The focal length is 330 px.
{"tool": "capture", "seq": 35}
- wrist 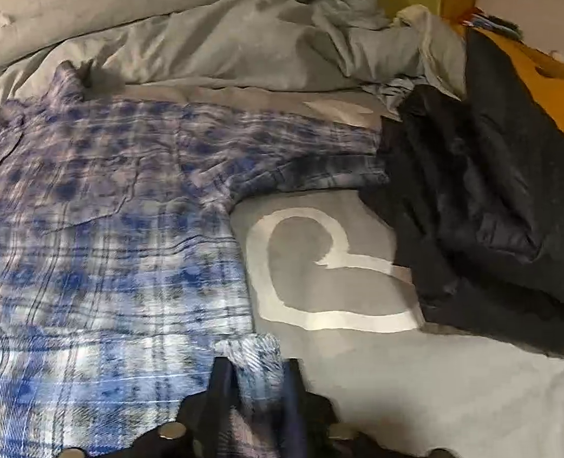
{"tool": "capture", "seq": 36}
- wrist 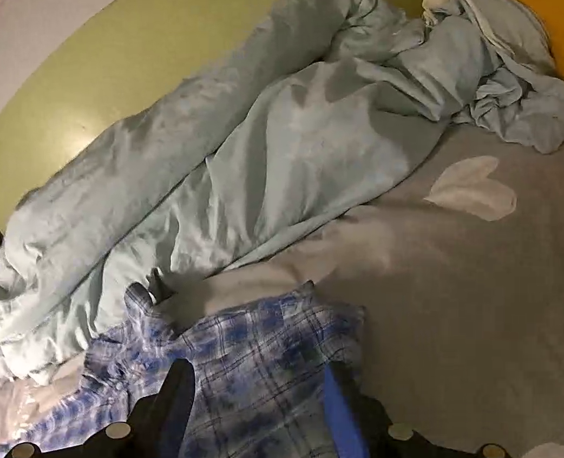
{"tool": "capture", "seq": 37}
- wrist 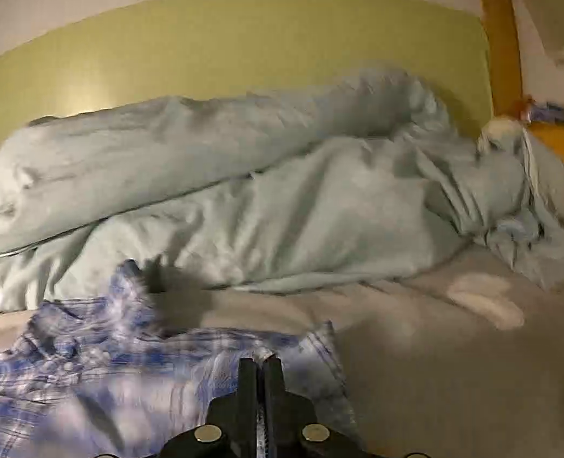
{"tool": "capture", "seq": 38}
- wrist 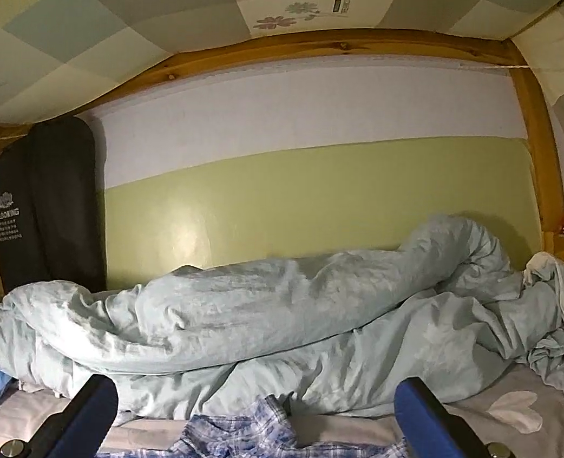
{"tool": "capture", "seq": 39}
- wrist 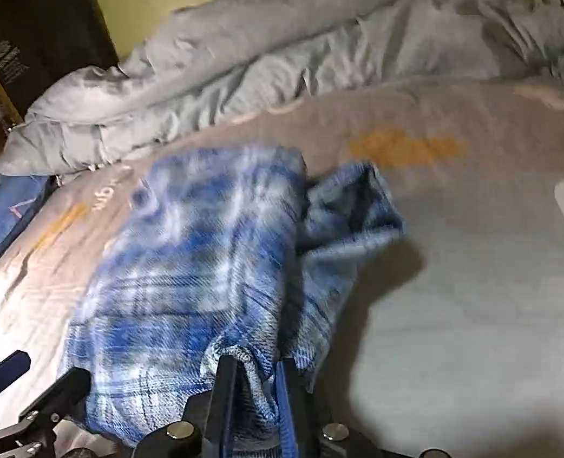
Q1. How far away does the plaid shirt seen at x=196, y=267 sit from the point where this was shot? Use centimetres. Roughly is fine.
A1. It's roughly 16 cm from the lens.

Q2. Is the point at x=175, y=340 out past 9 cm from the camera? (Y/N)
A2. Y.

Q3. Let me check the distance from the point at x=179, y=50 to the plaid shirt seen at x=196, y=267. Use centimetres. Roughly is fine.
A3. Best guess: 63 cm.

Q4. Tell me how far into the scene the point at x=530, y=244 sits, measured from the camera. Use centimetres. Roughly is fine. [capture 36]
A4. About 24 cm.

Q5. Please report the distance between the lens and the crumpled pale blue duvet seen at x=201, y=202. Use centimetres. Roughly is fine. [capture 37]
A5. Looks like 41 cm.

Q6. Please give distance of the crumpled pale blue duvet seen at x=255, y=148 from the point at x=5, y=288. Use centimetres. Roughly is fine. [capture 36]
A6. 59 cm or so.

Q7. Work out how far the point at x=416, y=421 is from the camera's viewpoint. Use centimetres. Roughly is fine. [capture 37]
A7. Roughly 21 cm.

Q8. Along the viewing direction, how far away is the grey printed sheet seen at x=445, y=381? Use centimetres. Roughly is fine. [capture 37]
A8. Somewhere near 25 cm.

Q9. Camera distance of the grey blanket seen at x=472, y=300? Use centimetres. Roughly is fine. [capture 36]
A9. Somewhere near 23 cm.

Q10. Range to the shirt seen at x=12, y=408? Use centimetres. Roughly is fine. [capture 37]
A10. It's roughly 21 cm from the lens.

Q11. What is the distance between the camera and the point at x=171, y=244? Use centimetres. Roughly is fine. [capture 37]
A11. 38 cm or so.

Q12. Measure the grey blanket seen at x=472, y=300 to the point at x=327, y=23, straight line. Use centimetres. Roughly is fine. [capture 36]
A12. ~55 cm

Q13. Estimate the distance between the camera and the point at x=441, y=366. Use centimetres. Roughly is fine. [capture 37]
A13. I'd estimate 26 cm.

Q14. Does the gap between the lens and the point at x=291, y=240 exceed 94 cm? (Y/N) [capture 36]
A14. N.

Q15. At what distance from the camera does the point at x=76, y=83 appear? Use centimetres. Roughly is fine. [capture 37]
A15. The depth is 66 cm.

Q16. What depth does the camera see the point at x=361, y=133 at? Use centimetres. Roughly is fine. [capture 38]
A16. I'd estimate 95 cm.

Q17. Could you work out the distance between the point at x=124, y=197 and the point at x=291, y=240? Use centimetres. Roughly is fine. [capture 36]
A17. I get 24 cm.

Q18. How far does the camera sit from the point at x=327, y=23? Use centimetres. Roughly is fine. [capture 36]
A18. It's roughly 55 cm from the lens.

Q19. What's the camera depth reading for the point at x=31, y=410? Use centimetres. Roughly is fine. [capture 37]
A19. It's roughly 21 cm from the lens.

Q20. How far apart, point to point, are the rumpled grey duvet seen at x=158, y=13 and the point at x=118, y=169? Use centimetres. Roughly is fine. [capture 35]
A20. Roughly 39 cm.

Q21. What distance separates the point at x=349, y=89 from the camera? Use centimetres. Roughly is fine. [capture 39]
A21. Roughly 54 cm.

